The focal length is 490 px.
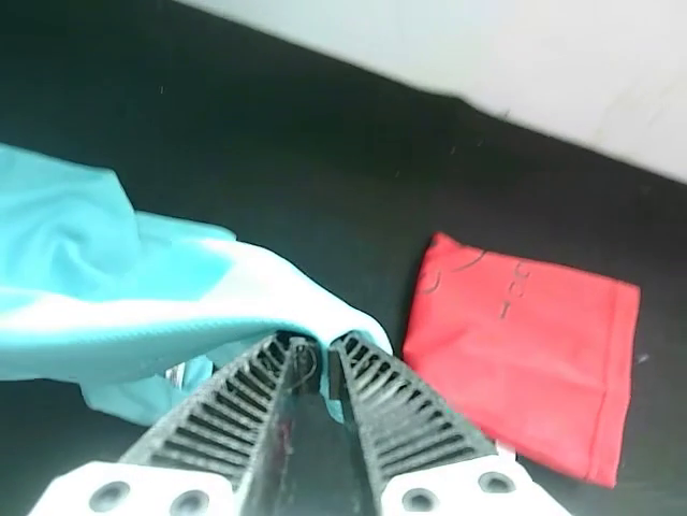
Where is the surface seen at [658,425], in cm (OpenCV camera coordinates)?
(24.3, 13.1, 37.0)

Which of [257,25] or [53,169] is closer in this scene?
[53,169]

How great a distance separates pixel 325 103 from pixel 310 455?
285 mm

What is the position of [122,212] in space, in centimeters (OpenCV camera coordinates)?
(-14.9, -2.7, 33.9)

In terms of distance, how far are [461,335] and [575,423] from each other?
91 mm

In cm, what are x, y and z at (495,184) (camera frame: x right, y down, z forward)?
(13.7, -5.9, 42.8)

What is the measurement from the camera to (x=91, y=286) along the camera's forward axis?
31.0 cm

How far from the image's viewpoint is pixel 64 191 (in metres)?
0.337

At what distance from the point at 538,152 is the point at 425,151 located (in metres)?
0.111

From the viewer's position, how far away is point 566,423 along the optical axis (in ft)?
1.050

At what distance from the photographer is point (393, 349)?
0.347 meters

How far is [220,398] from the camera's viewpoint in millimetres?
99

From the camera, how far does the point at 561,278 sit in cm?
36.5

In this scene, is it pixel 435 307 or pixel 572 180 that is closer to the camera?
pixel 435 307

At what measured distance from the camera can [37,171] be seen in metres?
0.343

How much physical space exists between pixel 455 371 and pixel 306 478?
0.384 ft

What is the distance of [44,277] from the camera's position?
31.1cm

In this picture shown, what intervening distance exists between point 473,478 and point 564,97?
429 millimetres

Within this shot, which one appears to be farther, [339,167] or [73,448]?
[339,167]

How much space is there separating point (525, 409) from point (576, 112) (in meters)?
0.272

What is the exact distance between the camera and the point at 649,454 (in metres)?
0.359
